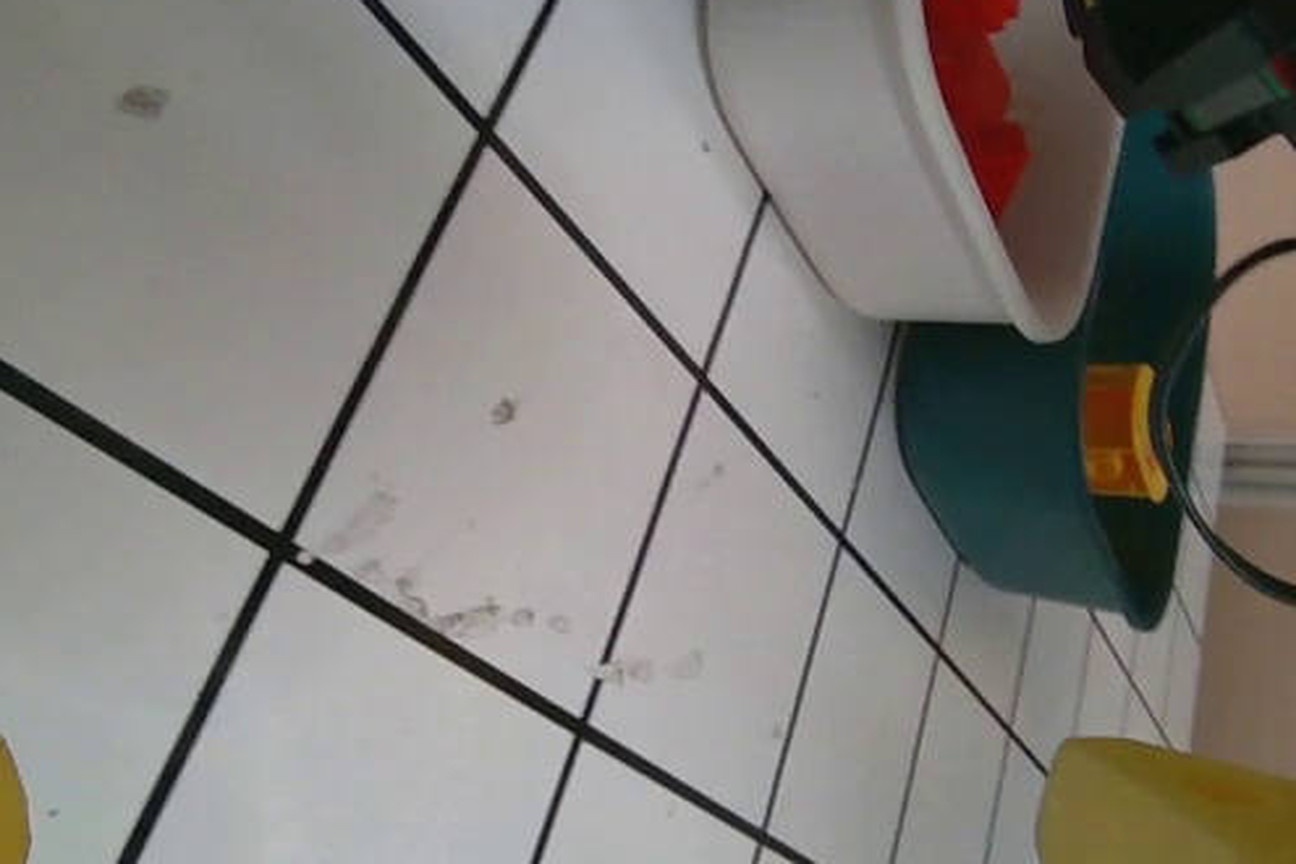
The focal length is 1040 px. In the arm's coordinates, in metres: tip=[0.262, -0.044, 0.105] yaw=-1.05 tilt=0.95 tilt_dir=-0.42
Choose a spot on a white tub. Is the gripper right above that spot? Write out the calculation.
White tub: pixel (826, 87)
Spot straight below the gripper: (58, 648)
Gap right in the picture ≈ 0.171 m
Gap up in the picture ≈ 0.122 m
Picture right, in the arm's axes = (cos(yaw), sin(yaw)) = (cos(-1.05), sin(-1.05)) = (0.498, -0.867)
Picture up, in the arm's axes = (-sin(yaw), cos(yaw)) = (0.867, 0.498)
Move = gap right × picture right + gap up × picture up = 0.171 × (0.498, -0.867) + 0.122 × (0.867, 0.498) = (0.191, -0.088) m
New position = tip + move = (0.262, -0.044) + (0.191, -0.088) = (0.453, -0.132) m
Length of the move = √(0.191² + (-0.088)²) = 0.210 m
Lined up (within 0.02 m)? 0.210 ≥ 0.02, so no
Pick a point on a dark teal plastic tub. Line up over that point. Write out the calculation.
Dark teal plastic tub: pixel (988, 401)
Spot straight below the gripper: (58, 648)
Gap right in the picture ≈ 0.293 m
Gap up in the picture ≈ 0.047 m
Picture right, in the arm's axes = (cos(yaw), sin(yaw)) = (cos(-1.05), sin(-1.05)) = (0.498, -0.867)
Picture up, in the arm's axes = (-sin(yaw), cos(yaw)) = (0.867, 0.498)
Move = gap right × picture right + gap up × picture up = 0.293 × (0.498, -0.867) + 0.047 × (0.867, 0.498) = (0.187, -0.231) m
New position = tip + move = (0.262, -0.044) + (0.187, -0.231) = (0.449, -0.275) m
Length of the move = √(0.187² + (-0.231)²) = 0.297 m
Lined up already (within 0.02 m)? 0.297 ≥ 0.02, so no
